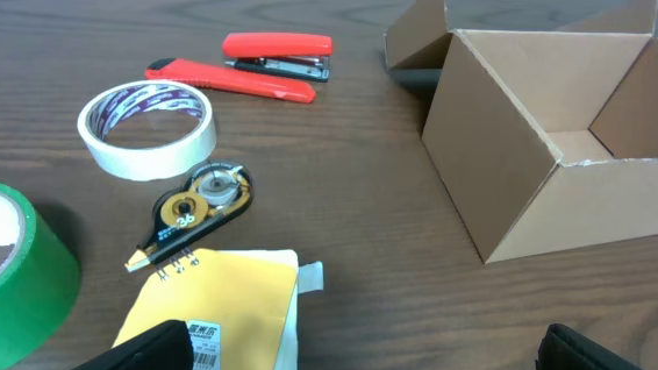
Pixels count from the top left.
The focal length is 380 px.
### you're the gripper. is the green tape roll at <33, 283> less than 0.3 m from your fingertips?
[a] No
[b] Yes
b

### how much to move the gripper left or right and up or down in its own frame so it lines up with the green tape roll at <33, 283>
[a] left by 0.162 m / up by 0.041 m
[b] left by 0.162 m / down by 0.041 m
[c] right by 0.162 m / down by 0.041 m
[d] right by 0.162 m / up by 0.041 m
b

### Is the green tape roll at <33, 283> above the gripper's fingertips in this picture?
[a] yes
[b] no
a

